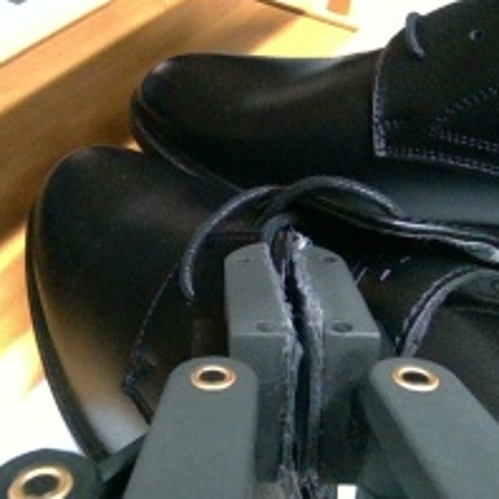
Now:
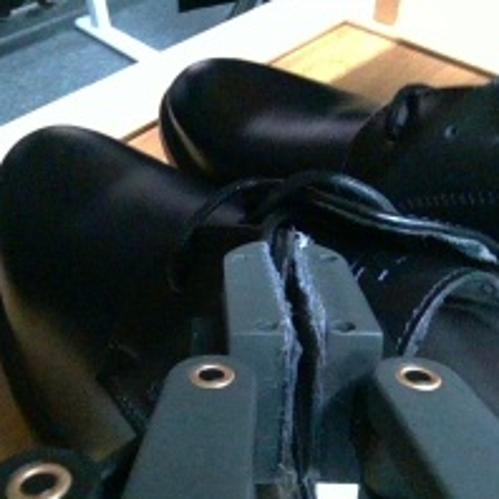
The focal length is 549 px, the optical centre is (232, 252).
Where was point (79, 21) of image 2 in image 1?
out of view
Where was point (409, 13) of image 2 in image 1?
out of view
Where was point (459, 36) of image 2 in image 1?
out of view
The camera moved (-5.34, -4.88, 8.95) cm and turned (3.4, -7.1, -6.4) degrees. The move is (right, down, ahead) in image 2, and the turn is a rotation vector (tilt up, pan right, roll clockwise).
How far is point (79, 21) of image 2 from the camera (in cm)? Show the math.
In image 1: out of view, so can't triangulate
Depth by eye ≈ 189.5 cm
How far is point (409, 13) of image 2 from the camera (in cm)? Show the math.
In image 1: out of view, so can't triangulate
Depth by eye ≈ 39.5 cm
